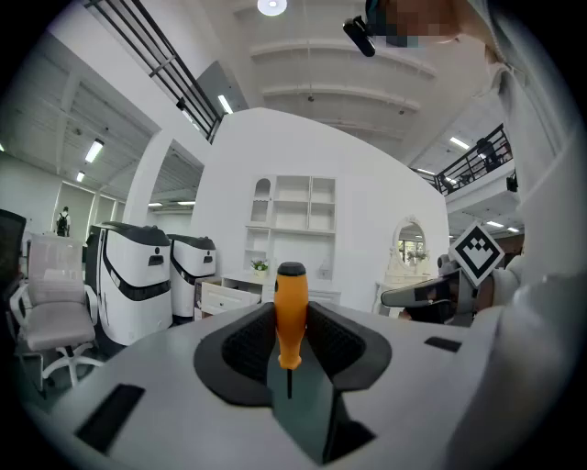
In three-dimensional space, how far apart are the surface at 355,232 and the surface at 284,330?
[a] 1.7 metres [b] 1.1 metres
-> [a] 1.7 metres
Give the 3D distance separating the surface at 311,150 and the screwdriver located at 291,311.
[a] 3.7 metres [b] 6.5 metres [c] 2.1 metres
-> [c] 2.1 metres
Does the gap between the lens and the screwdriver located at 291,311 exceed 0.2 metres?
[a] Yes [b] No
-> [b] No
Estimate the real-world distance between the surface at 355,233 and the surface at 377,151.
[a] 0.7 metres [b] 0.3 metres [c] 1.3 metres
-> [c] 1.3 metres
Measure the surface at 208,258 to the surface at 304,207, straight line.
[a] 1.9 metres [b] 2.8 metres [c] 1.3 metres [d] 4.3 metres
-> [c] 1.3 metres
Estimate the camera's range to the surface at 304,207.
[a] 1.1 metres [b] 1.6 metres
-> [b] 1.6 metres
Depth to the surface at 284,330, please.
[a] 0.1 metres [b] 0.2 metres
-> [a] 0.1 metres
